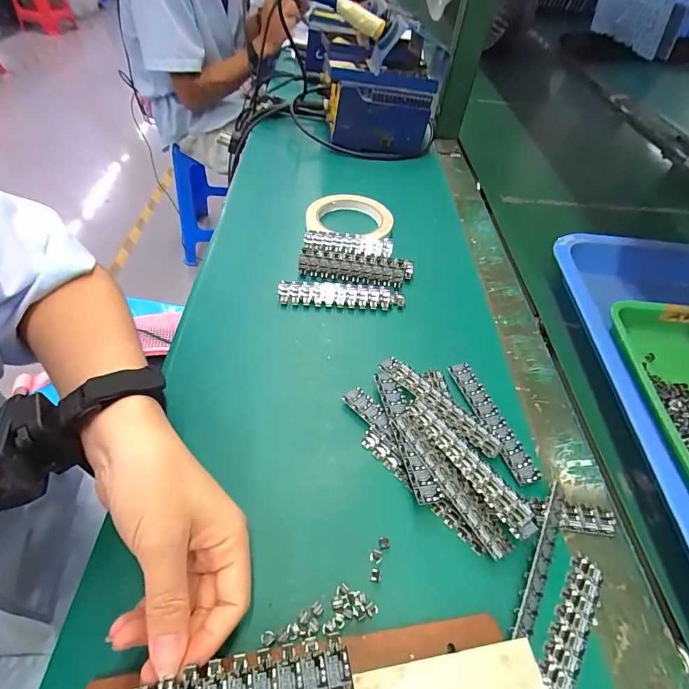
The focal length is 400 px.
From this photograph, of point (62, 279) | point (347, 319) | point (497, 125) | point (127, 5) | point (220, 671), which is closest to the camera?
point (220, 671)

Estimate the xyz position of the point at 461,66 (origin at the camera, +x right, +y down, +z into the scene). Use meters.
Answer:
(0.181, -0.429, 0.631)

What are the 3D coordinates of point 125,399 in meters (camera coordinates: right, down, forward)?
(-0.124, 0.031, 0.225)

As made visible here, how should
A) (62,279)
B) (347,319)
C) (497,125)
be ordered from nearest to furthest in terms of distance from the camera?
(62,279)
(347,319)
(497,125)

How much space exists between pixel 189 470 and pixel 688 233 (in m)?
0.735

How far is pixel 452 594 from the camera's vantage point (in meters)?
0.246

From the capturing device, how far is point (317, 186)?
535 millimetres

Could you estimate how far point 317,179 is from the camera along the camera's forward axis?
0.549 meters

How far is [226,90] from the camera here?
109.6cm

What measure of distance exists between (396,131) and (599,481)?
52.6cm

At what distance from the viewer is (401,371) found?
336 millimetres

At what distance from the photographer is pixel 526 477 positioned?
291 mm

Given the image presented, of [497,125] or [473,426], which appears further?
[497,125]

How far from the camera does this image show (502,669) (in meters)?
0.191

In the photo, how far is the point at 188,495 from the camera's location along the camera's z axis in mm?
206

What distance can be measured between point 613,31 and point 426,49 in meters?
1.127

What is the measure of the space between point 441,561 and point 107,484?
203 millimetres

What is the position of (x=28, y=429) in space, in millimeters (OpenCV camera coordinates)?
(-162, 44, 204)

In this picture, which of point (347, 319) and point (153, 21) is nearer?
point (347, 319)

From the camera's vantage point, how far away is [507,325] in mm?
406

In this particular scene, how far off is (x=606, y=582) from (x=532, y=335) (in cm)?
21.4

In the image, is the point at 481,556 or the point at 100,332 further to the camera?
the point at 100,332

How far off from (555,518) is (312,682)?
0.597 ft
